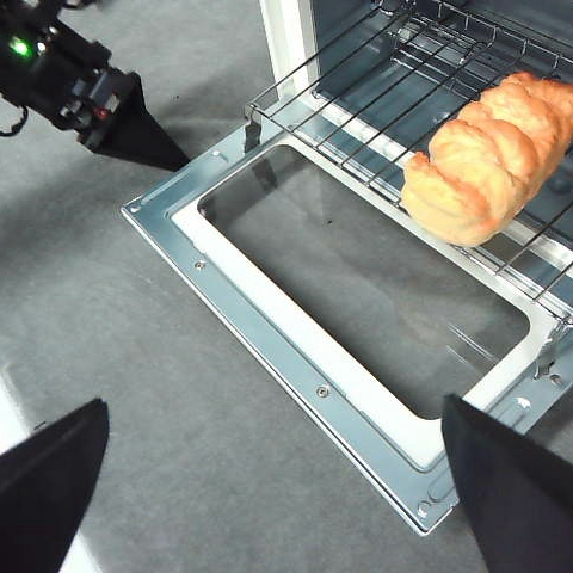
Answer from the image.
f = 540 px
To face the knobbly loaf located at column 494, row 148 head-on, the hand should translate 106 millimetres to the right and 39 millimetres up.
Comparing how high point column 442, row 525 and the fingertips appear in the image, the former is lower.
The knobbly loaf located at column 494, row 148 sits 263 millimetres from the camera.
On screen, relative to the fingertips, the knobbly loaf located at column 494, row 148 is higher.
